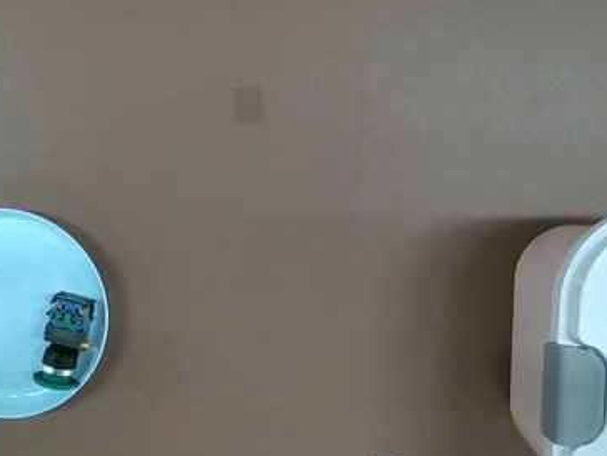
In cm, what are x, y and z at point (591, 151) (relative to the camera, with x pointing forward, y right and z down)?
(57.6, 23.9, -6.5)

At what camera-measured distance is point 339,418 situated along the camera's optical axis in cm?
57.8

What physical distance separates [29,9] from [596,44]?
18.73 inches

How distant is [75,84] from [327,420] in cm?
36.5

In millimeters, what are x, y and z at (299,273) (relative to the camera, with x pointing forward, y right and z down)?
(563, -5, 39)

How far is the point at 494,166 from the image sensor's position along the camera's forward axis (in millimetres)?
570

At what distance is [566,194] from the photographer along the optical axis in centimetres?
57.7

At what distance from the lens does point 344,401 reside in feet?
1.894

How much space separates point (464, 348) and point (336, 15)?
12.00 inches

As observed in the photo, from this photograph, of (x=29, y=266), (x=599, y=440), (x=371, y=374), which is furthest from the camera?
(x=371, y=374)

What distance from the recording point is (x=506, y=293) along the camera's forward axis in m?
0.581

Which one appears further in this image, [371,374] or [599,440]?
[371,374]

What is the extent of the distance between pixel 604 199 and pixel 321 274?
248 millimetres

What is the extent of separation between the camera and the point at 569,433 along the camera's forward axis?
1.418ft

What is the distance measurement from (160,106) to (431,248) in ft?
0.855

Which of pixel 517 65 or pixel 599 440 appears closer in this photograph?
pixel 599 440

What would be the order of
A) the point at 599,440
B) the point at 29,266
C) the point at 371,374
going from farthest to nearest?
1. the point at 371,374
2. the point at 29,266
3. the point at 599,440

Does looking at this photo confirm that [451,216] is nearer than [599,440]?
No

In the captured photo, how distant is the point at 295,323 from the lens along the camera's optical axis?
56.7 cm

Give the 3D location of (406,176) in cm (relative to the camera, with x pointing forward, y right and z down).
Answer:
(56.4, 8.5, -4.4)

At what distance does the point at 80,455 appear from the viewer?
0.561 meters

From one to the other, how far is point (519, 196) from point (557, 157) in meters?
0.045

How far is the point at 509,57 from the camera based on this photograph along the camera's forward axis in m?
0.563
